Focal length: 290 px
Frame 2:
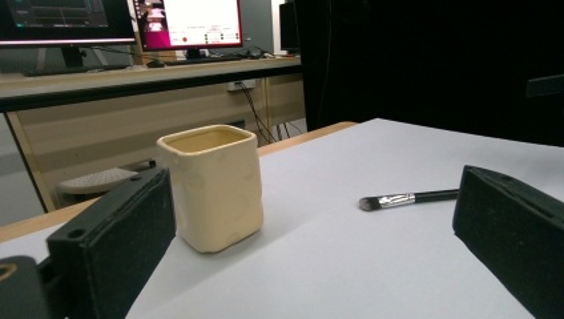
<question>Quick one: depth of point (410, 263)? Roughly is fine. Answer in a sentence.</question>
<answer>Point (410, 263) sits 10 inches from the camera.</answer>
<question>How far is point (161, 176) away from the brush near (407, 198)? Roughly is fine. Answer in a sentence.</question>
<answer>A straight line from point (161, 176) to the brush near (407, 198) would be 13 inches long.</answer>
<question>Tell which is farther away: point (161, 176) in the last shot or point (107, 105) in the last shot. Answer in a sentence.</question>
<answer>Looking at point (161, 176) in the last shot and point (107, 105) in the last shot, the one further back is point (107, 105) in the last shot.</answer>
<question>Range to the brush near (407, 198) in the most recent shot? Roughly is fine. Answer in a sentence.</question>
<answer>Looking through the camera, the brush near (407, 198) in the most recent shot is about 14 inches away.</answer>
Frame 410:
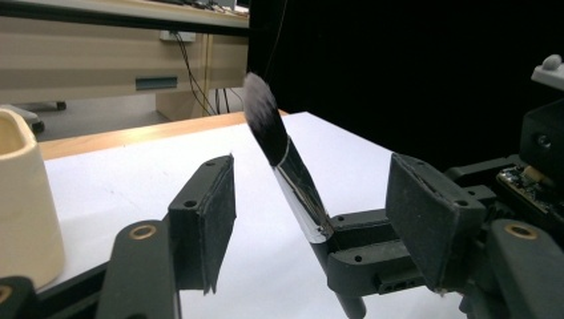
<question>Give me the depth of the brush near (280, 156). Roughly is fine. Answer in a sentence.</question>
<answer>The brush near (280, 156) sits 3 inches from the camera.</answer>
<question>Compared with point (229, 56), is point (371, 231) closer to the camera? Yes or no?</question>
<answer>Yes.</answer>
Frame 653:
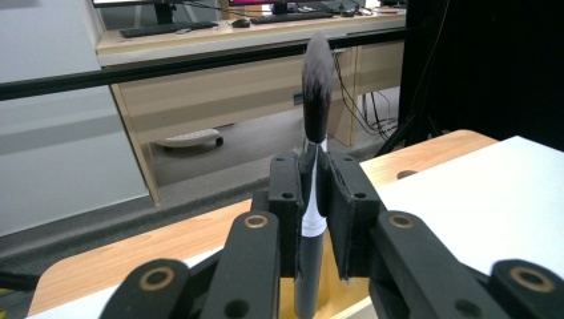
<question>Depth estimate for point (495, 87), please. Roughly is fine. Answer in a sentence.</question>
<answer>By my estimate, point (495, 87) is 51 inches from the camera.</answer>
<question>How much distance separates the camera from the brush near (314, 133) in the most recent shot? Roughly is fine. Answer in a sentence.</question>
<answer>The distance between the lens and the brush near (314, 133) in the most recent shot is 4 inches.</answer>
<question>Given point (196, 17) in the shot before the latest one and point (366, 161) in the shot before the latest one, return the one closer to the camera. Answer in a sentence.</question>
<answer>Comparing point (196, 17) in the shot before the latest one with point (366, 161) in the shot before the latest one, the nearer to the camera is point (366, 161) in the shot before the latest one.</answer>
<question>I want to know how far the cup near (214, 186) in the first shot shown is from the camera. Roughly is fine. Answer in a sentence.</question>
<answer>The distance between the lens and the cup near (214, 186) in the first shot shown is 10 inches.</answer>
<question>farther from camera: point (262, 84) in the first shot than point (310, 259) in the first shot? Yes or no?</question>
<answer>Yes.</answer>
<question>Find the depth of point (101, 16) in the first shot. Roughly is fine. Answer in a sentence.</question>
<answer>The distance between the lens and point (101, 16) in the first shot is 59 inches.</answer>
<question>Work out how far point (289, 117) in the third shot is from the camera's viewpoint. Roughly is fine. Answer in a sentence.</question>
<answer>The distance between the lens and point (289, 117) in the third shot is 91 inches.</answer>
